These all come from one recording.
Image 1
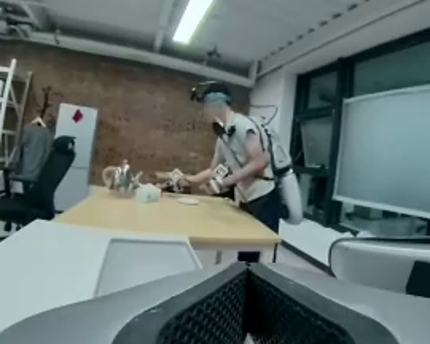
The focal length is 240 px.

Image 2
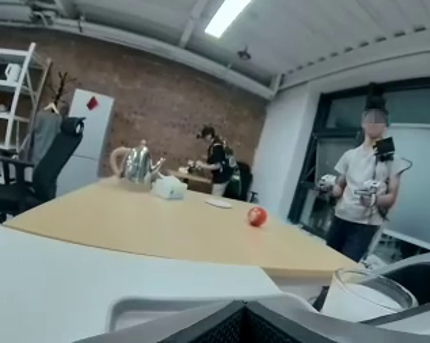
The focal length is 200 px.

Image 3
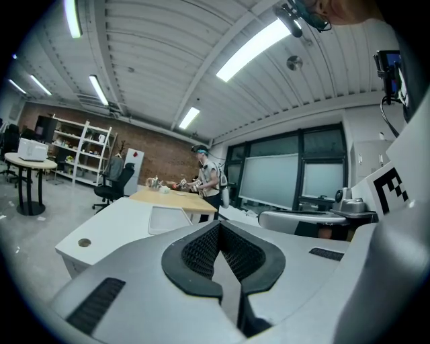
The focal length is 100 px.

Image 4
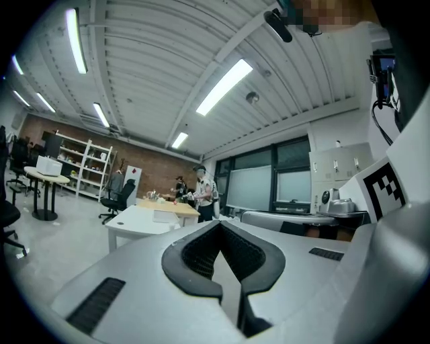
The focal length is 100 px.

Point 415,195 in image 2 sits 1.5 meters from the camera.
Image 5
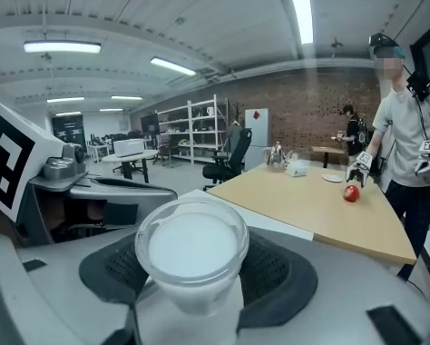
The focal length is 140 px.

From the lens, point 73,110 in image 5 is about 3.7 meters away.
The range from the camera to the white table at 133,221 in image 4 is 0.7 meters.
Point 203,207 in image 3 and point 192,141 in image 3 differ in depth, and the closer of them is point 203,207 in image 3.
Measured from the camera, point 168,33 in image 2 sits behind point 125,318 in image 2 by 2.9 meters.
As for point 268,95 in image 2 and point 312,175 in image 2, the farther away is point 268,95 in image 2.
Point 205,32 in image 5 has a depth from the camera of 1.7 meters.
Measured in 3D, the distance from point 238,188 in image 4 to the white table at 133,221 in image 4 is 2.9 meters.
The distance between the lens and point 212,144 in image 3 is 4.3 meters.
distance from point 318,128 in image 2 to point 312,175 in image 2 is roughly 0.8 meters
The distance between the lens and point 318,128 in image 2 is 3.0 meters.
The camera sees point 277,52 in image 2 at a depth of 2.8 meters.
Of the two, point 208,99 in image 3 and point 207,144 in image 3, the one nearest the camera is point 208,99 in image 3.
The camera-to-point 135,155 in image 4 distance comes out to 3.5 meters.
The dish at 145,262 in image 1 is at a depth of 0.7 meters.
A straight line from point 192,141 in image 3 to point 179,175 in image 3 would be 1.5 meters long.
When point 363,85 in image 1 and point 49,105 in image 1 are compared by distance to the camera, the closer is point 363,85 in image 1.
